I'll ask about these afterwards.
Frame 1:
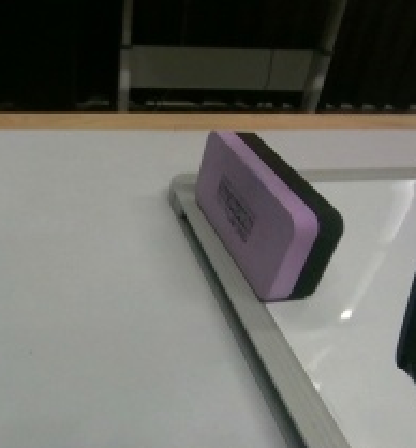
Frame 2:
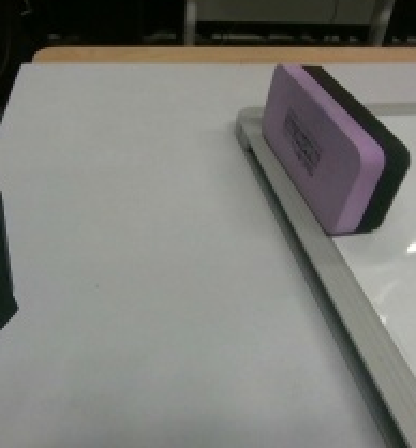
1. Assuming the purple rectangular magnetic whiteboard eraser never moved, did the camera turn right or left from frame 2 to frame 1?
right
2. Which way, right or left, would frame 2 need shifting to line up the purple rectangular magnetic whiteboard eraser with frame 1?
left
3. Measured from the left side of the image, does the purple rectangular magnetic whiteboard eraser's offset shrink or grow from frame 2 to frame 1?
shrink
